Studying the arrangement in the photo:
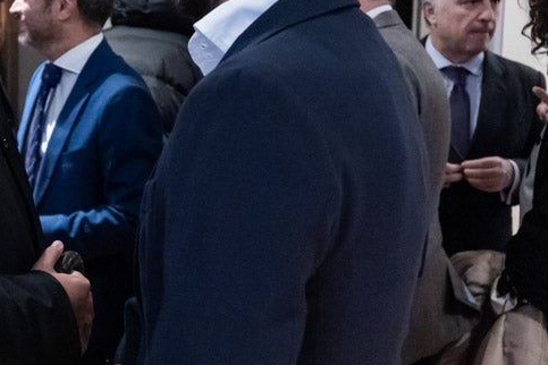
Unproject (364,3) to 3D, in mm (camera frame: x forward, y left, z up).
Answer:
(2153, -235, 477)

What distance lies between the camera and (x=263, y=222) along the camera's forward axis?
0.78m

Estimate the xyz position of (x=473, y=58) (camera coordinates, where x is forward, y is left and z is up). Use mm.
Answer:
(2855, -664, 431)

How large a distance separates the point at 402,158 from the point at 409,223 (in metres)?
0.08

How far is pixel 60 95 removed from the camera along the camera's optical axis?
6.94ft

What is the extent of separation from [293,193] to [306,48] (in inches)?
6.2

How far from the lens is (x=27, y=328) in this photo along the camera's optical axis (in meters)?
0.99

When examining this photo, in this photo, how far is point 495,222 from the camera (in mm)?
2721

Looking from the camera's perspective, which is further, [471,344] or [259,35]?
[471,344]

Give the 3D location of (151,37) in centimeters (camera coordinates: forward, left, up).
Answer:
(261, 41, 49)

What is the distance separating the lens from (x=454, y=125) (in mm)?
2833

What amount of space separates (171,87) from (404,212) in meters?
1.64

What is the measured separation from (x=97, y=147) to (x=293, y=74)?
4.03 feet

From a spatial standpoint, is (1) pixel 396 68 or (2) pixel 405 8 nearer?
(1) pixel 396 68

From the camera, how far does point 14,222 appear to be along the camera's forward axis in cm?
108

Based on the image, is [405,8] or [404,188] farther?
[405,8]

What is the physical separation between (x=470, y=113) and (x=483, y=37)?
263mm

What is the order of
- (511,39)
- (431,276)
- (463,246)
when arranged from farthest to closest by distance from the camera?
(511,39), (463,246), (431,276)

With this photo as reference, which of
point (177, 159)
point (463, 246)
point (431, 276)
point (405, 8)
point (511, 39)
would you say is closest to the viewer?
point (177, 159)

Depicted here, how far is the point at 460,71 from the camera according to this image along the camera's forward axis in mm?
2846

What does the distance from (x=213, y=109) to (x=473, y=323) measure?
159 cm

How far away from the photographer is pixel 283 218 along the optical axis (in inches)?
30.8

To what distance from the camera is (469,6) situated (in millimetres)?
2730
